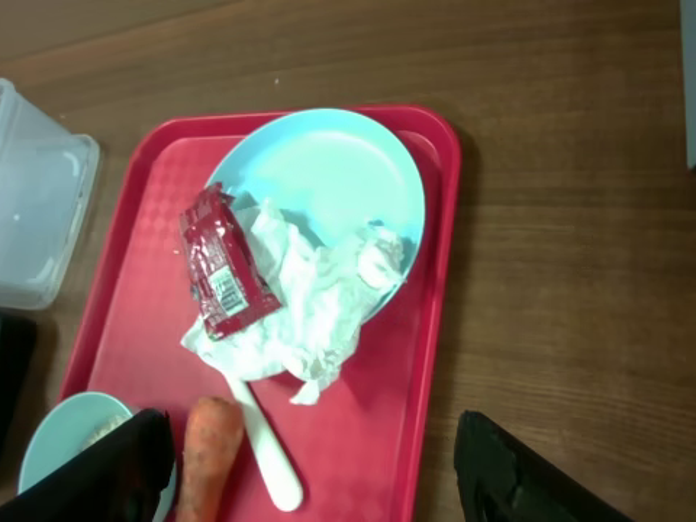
From the camera's view, which way should the gripper move to get away from the red wrapper at (x=232, y=292): right or left?
Options: left | right
right
With pixel x increasing to the right, is the image centre's x minus the red wrapper at (x=232, y=292)'s x-coordinate negative or positive?
Options: positive | negative
positive
